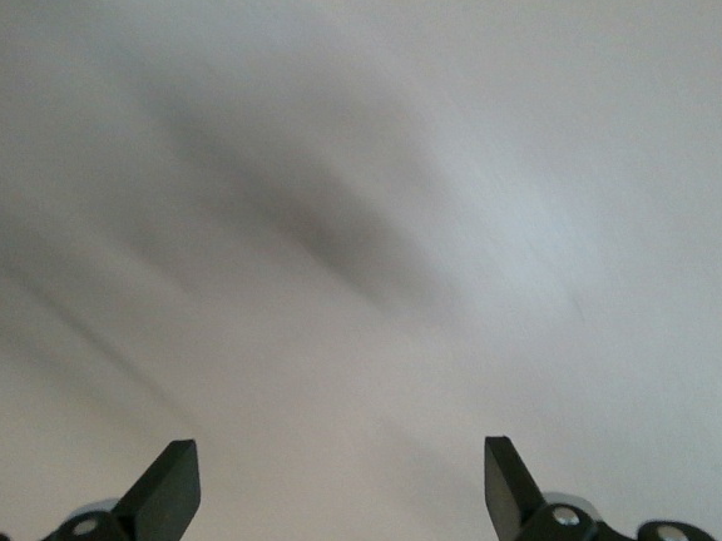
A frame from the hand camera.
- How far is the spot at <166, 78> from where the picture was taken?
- 25.2 cm.
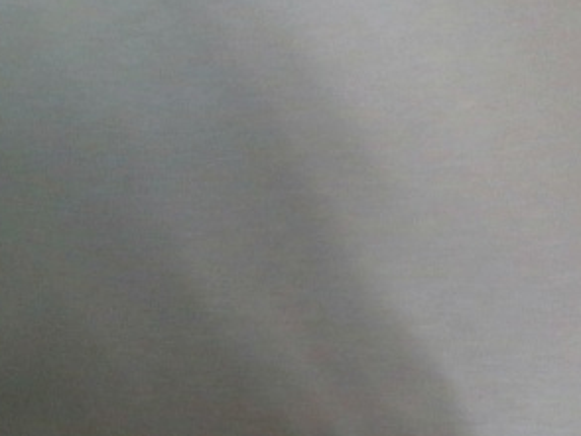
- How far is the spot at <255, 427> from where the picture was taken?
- 16.3 cm.
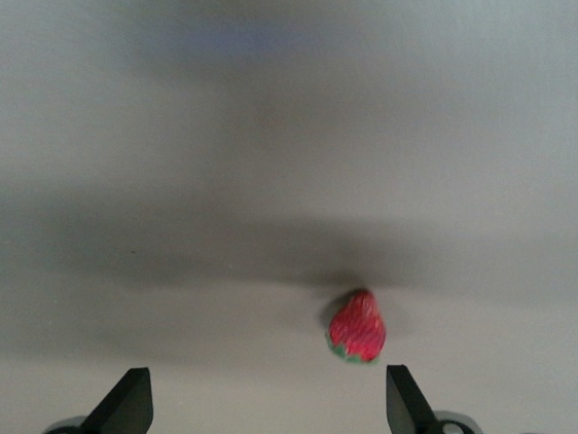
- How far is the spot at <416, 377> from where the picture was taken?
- 24.2 cm.
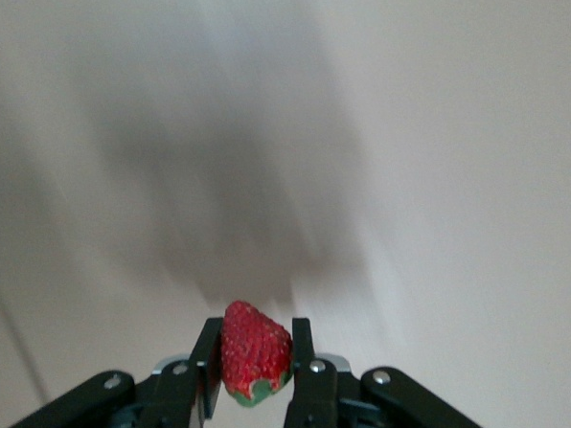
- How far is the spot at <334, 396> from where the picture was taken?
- 10.6 cm.
